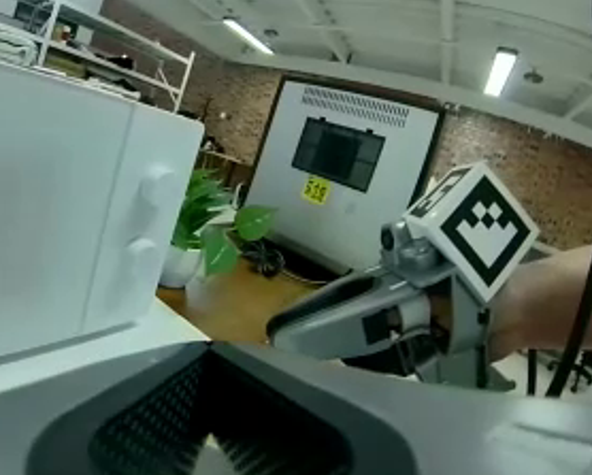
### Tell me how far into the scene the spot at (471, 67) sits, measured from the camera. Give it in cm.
Measured from the camera, the spot at (471, 67) is 385.5 cm away.

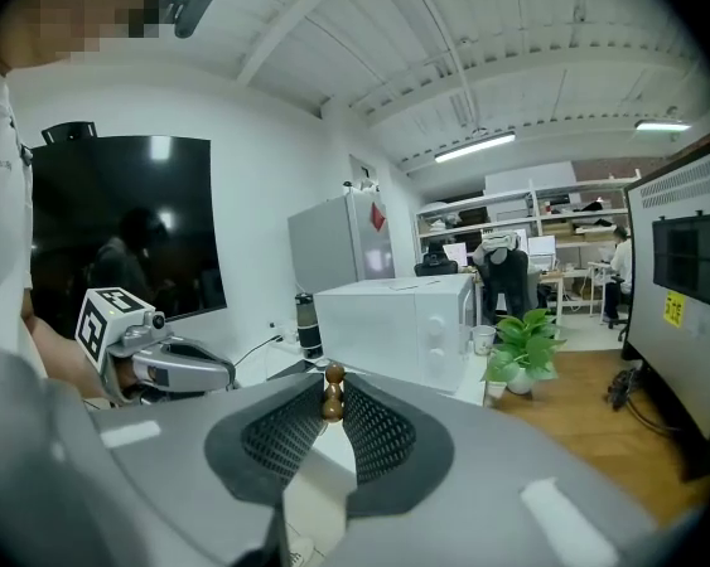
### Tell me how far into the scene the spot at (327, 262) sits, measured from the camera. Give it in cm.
Measured from the camera, the spot at (327, 262) is 113.7 cm away.

